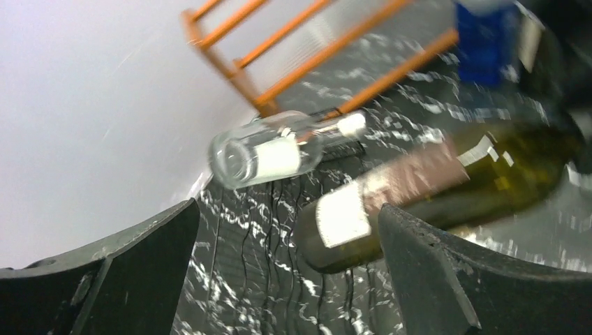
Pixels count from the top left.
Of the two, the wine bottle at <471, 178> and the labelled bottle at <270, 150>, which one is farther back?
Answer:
the labelled bottle
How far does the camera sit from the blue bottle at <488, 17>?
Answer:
39.9 cm
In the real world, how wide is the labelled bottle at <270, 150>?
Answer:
9.1 cm
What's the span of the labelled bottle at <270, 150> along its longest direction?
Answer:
22.7 cm
